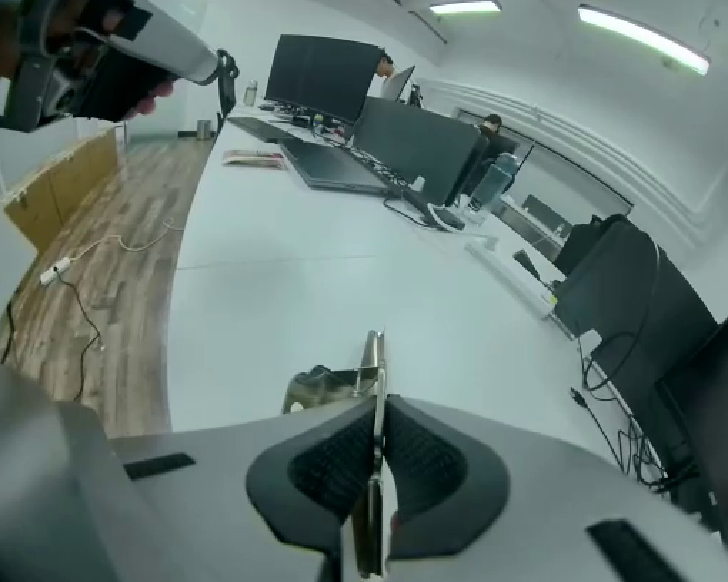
Say the depth of the desk @ column 290, row 273. (in centimeters)
23.6 cm
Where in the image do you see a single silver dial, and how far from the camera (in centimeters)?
no single silver dial in view
How much distance lies between pixel column 428, row 198 and pixel column 339, row 331, point to point (centimeters)?
52.4 cm
